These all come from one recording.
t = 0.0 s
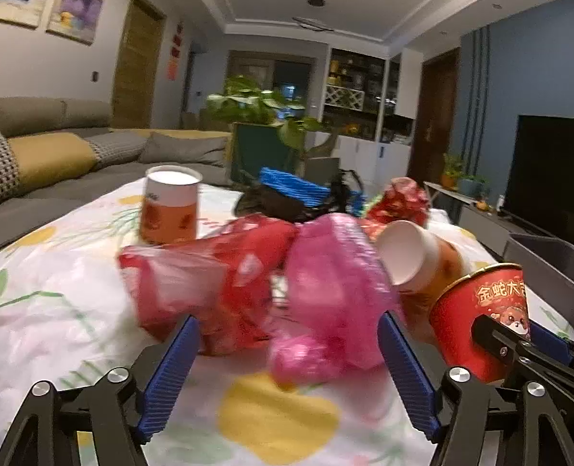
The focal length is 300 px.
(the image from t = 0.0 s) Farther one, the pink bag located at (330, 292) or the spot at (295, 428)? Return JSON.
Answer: {"result": "pink bag located at (330, 292)"}
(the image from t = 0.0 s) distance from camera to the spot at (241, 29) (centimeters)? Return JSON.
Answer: {"result_cm": 410.2}
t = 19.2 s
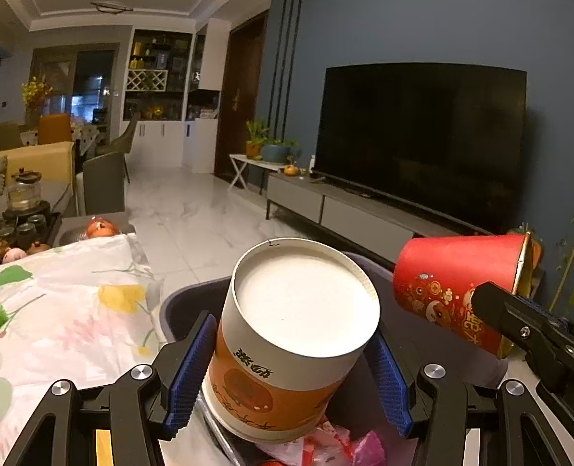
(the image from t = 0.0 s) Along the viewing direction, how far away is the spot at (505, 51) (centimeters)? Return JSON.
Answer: {"result_cm": 182.9}
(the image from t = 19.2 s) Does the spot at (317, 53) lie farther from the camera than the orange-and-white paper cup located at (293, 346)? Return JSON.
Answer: {"result": true}
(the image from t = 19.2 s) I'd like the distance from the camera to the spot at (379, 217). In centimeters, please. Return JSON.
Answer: {"result_cm": 142.5}
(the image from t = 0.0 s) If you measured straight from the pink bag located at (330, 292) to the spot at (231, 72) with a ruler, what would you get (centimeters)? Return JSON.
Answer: {"result_cm": 532.0}
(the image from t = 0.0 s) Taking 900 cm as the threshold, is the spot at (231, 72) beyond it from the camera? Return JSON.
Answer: {"result": false}
